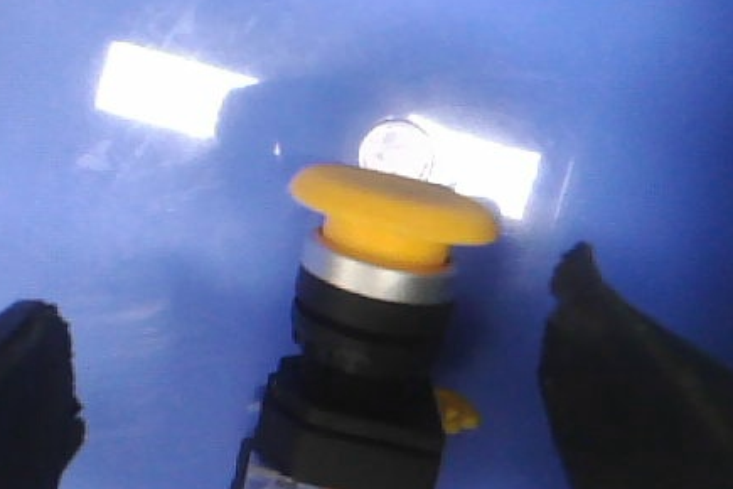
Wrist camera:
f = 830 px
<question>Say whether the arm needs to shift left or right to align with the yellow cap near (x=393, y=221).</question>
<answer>right</answer>
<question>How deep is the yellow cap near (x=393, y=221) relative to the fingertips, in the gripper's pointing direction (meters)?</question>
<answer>0.026</answer>
